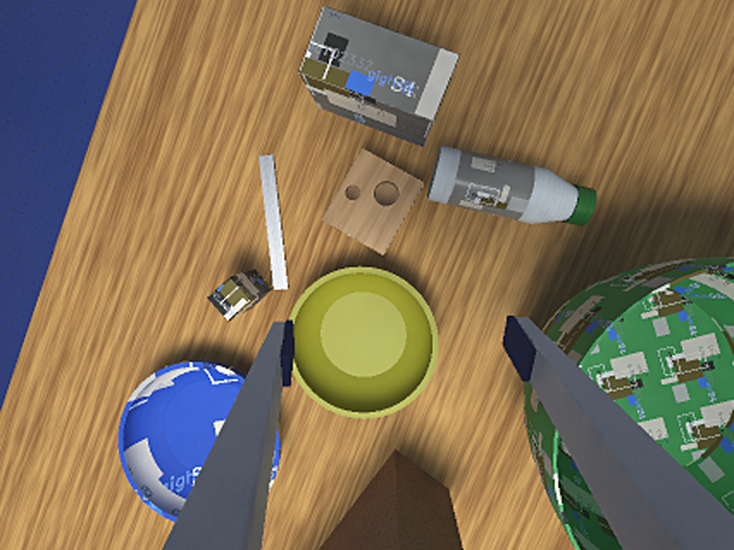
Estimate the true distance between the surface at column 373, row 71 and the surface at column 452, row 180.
9.9 cm
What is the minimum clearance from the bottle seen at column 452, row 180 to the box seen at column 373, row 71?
1.3 cm
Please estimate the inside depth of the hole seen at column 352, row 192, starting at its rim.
1.3 cm
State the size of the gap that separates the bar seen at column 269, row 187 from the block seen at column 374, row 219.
3.8 cm
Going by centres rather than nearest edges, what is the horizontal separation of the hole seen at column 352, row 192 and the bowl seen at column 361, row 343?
12.0 cm
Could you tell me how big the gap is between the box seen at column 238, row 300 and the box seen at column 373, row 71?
15.1 cm
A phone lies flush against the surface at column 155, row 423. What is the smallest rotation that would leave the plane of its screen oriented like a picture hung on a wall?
55 deg
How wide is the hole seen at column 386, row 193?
2.0 cm
